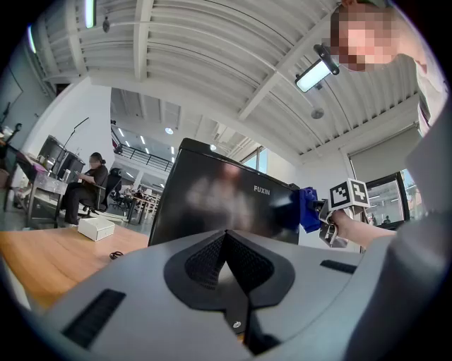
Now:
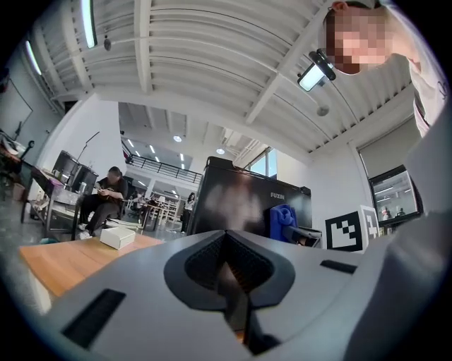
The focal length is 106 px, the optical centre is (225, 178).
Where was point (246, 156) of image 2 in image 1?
[238, 154]
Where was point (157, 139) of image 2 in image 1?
[149, 130]
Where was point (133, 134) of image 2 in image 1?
[125, 123]
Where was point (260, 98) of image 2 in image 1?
[255, 95]
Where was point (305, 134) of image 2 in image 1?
[298, 136]
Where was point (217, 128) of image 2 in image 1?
[210, 123]
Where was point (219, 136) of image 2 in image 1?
[212, 131]
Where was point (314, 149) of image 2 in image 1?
[305, 152]
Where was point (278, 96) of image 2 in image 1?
[274, 95]
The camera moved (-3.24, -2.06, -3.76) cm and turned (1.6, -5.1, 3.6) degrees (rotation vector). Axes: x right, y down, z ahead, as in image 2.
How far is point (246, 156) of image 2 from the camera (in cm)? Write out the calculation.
Match in image 1: (238, 154)
Lens distortion: small
Without the rotation = (238, 154) rotated by (-1.6, 5.1, -3.6) degrees = (246, 156)
Shift in x = 246 - 246 = 0 px, too small to triangulate
Depth by eye ≈ 628.4 cm
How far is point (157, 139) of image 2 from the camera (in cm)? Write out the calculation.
Match in image 1: (149, 130)
Lens distortion: too large to triangulate
Depth by eye ≈ 508.8 cm
